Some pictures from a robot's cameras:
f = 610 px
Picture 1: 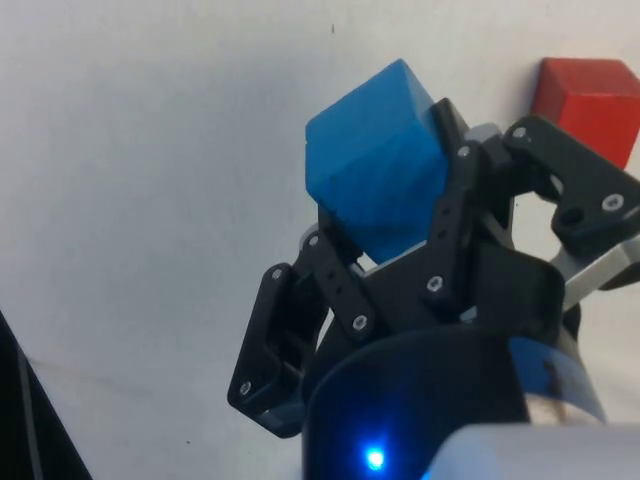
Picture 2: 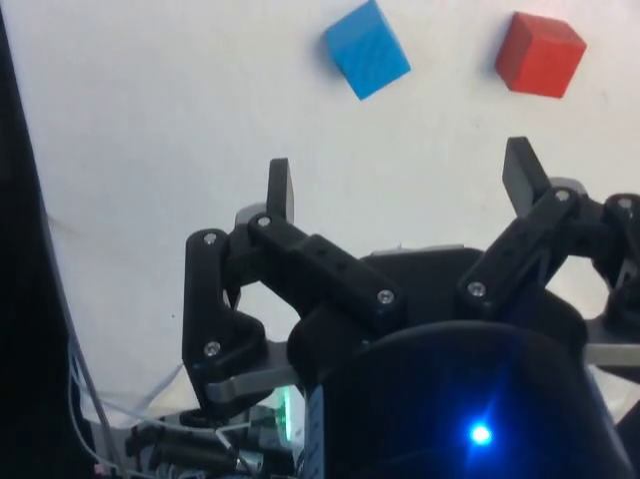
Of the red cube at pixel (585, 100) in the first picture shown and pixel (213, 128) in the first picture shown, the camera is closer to the red cube at pixel (585, 100) in the first picture shown.
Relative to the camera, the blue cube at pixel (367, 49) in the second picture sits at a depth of 0.48 m.
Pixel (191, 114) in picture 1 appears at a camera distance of 0.40 m.
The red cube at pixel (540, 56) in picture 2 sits 0.50 m from the camera.
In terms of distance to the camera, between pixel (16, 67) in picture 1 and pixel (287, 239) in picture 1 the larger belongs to pixel (287, 239) in picture 1.
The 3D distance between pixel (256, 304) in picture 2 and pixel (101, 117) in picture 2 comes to 0.28 m.
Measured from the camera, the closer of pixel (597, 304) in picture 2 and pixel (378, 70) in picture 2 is pixel (378, 70) in picture 2.
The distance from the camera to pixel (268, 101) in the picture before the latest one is 0.40 m.
